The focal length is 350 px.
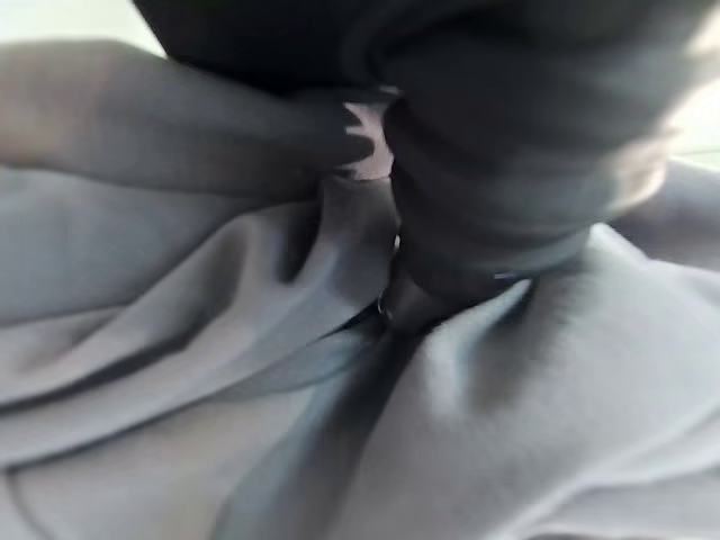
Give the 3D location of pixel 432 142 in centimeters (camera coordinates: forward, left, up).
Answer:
(7.8, -1.4, 3.3)

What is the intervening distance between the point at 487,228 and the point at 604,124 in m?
0.028

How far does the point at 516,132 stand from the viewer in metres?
0.066

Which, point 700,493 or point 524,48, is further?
point 700,493

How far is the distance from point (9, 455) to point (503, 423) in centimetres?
11.9

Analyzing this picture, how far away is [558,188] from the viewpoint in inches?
2.88

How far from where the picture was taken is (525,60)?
57 millimetres

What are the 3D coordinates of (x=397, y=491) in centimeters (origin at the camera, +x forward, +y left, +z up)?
(8.6, -0.7, -4.9)

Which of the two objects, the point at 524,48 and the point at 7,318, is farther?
the point at 7,318

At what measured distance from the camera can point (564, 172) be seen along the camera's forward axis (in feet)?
0.231

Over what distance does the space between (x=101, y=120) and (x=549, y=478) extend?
0.142m

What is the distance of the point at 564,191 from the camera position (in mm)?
74

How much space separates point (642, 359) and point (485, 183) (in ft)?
0.180

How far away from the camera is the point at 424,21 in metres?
0.061

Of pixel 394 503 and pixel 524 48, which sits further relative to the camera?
pixel 394 503

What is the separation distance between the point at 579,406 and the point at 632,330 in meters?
0.023

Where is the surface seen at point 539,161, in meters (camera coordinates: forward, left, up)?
(0.069, -0.033, 0.025)

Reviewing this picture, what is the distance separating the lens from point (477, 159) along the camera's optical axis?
74 millimetres

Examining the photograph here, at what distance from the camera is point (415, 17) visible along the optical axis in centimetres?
6.0

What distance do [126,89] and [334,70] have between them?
2.24 inches

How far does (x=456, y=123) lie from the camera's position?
71 mm
